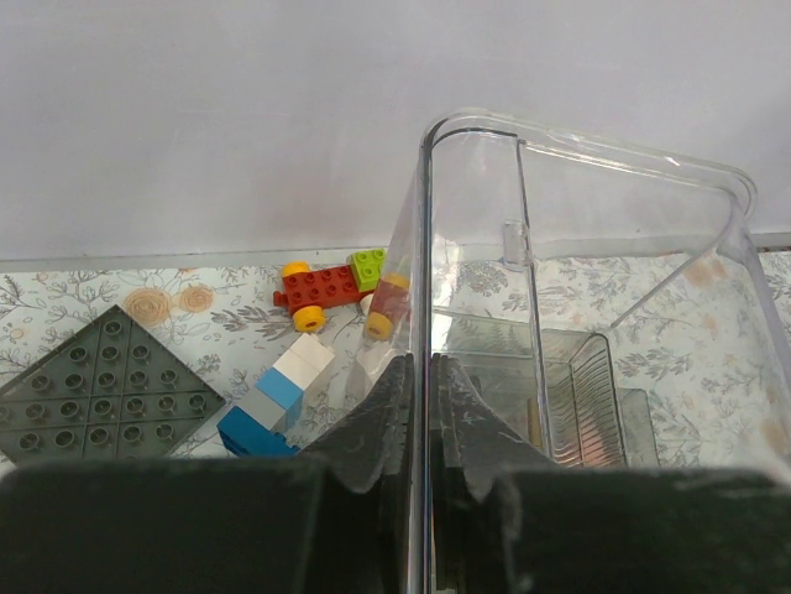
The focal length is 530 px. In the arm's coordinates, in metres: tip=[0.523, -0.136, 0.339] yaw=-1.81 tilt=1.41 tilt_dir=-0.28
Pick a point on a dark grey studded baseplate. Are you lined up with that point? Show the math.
Dark grey studded baseplate: pixel (108, 401)
Spot straight below the gripper: (328, 527)
Error right in the picture ≈ -0.180 m
Error up in the picture ≈ 0.082 m
Picture right, in the arm's axes = (cos(yaw), sin(yaw)) = (cos(-1.81), sin(-1.81)) = (-0.237, -0.972)
Picture up, in the arm's axes = (-sin(yaw), cos(yaw)) = (0.972, -0.237)
Move = error right × picture right + error up × picture up = -0.180 × (-0.237, -0.972) + 0.082 × (0.972, -0.237) = (0.122, 0.156) m
Goal = tip + move = (0.523, -0.136) + (0.122, 0.156) = (0.645, 0.020) m
Length of the move = √(0.122² + 0.156²) = 0.198 m
Lined up (within 0.02 m)? 0.198 ≥ 0.02, so no
